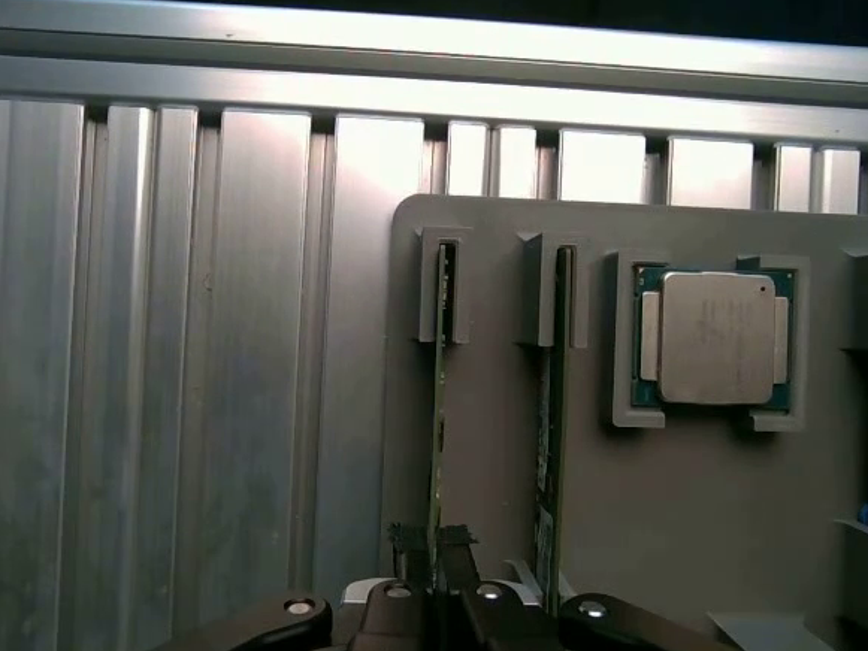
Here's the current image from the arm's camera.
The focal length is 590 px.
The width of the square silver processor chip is 3.9 cm.
